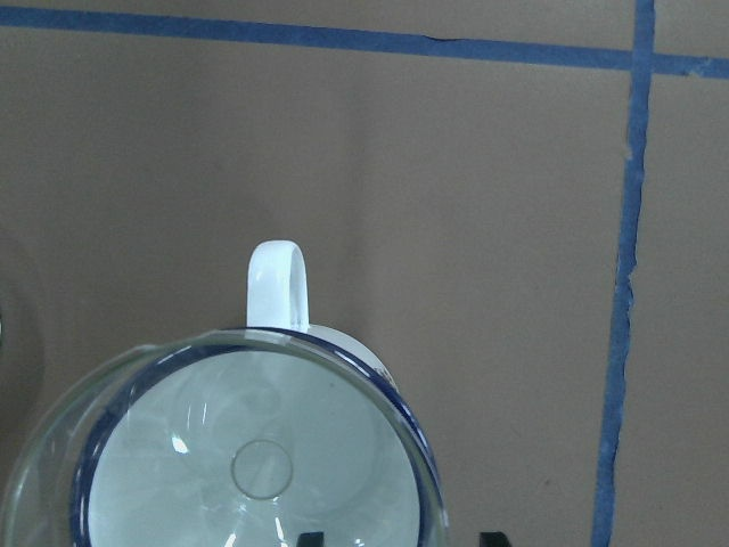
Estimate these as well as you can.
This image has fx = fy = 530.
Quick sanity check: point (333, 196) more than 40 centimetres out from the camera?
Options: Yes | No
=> No
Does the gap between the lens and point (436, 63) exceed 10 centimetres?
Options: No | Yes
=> Yes
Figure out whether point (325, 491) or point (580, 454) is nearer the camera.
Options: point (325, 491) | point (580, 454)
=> point (325, 491)
